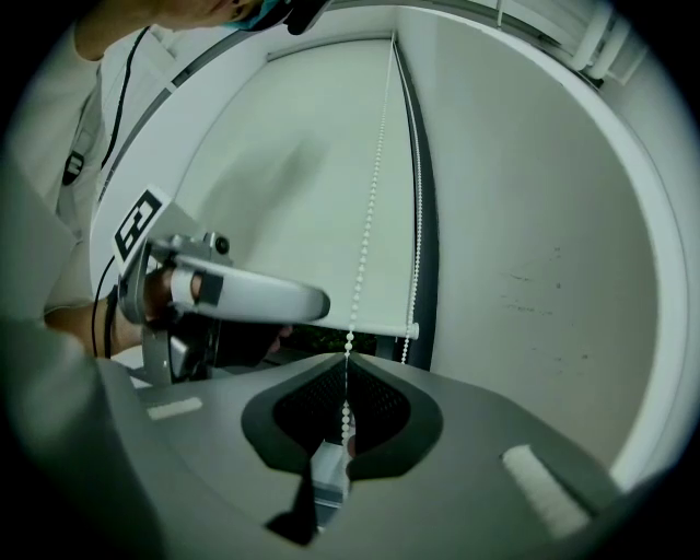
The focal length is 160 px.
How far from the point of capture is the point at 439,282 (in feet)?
0.75

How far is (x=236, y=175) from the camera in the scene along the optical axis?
275mm

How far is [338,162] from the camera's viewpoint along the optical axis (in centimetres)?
26.3

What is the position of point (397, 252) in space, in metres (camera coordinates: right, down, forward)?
(0.068, -0.037, 0.241)

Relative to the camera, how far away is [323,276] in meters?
0.23

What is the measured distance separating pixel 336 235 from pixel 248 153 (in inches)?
11.71

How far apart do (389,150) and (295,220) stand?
0.22 m

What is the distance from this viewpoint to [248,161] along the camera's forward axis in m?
0.28

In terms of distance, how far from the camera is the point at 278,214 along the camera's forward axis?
9.93 inches

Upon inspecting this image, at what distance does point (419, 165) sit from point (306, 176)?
204 mm

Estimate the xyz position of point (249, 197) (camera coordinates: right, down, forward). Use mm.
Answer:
(-189, -148, 262)

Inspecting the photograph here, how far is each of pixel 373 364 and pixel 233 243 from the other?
0.962 feet

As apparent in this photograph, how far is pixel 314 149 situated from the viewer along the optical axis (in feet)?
0.89

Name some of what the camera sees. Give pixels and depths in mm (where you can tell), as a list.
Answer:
- pale roller blind (294, 164): 267 mm
- bead chain (369, 218)
- plain wall (547, 218)

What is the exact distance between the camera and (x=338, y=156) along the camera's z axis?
265 mm
